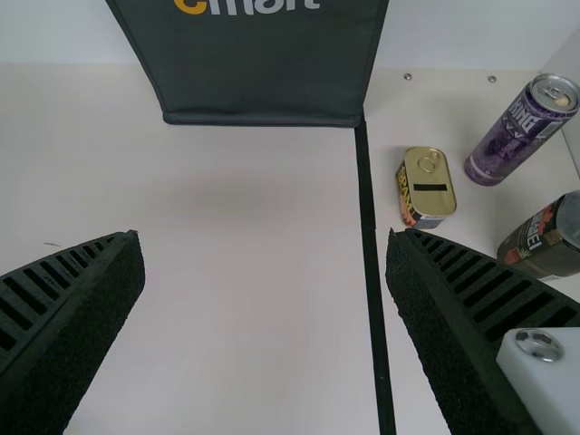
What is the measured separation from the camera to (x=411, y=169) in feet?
1.509

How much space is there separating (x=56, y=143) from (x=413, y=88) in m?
0.558

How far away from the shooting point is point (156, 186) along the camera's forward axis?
49.2 cm

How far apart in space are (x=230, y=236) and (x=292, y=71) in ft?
0.740

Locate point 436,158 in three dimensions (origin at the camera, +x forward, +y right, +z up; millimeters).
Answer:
(468, 192, 78)

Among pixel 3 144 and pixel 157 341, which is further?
pixel 3 144

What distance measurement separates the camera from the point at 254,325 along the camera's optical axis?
1.369 feet

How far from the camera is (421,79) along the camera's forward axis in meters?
0.587

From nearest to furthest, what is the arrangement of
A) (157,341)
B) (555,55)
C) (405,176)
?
(157,341) → (405,176) → (555,55)

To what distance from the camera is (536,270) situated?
1.298ft

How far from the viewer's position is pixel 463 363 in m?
0.068

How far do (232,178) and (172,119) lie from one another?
134mm

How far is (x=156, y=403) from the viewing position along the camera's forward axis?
0.381 m

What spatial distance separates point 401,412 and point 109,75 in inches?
25.13

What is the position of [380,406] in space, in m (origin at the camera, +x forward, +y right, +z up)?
(0.384, 0.097, -0.206)

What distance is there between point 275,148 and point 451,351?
0.470 m

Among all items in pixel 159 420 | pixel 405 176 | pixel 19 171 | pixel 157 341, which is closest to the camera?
pixel 159 420

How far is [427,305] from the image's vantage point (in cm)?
8.5

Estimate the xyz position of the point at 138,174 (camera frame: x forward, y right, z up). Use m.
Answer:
(0.499, -0.215, 0.060)

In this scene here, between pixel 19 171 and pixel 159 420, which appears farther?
pixel 19 171

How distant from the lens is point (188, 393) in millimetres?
386

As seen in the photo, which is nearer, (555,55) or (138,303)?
(138,303)

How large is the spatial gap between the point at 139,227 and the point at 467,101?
1.747 ft
